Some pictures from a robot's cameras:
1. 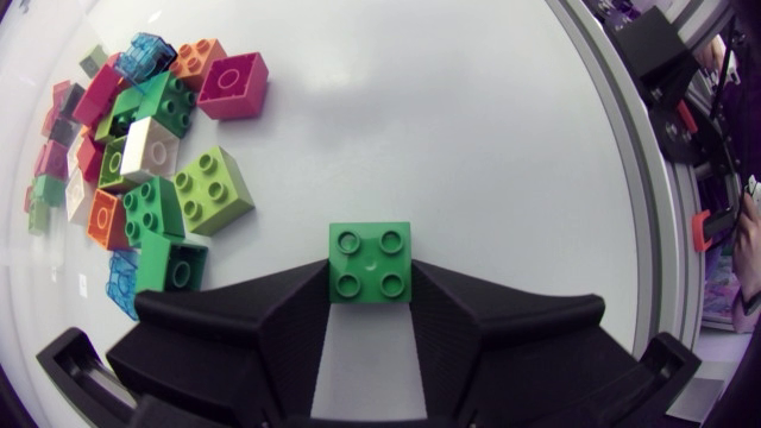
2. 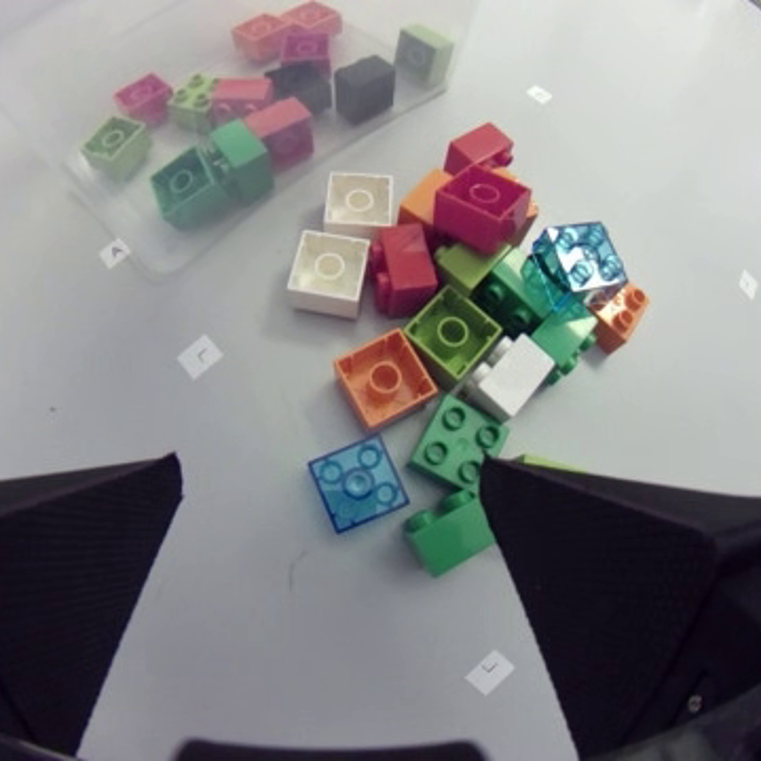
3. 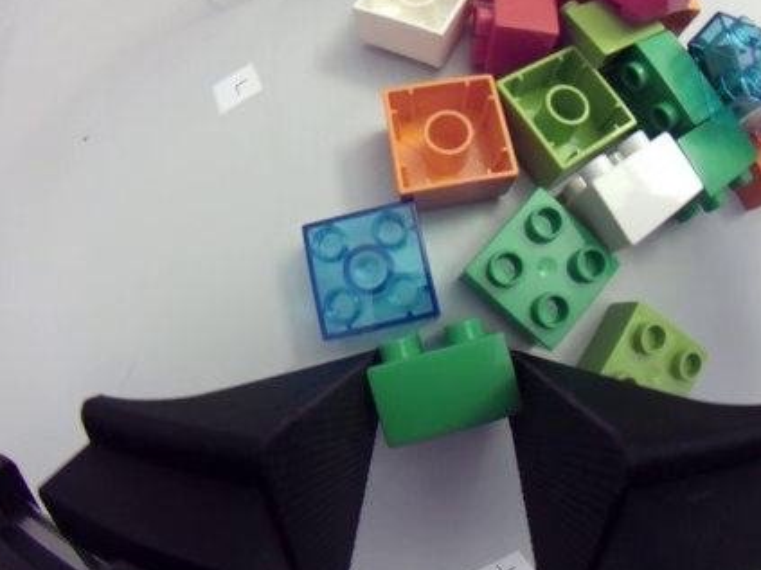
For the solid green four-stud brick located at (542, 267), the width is 0.03 meters.
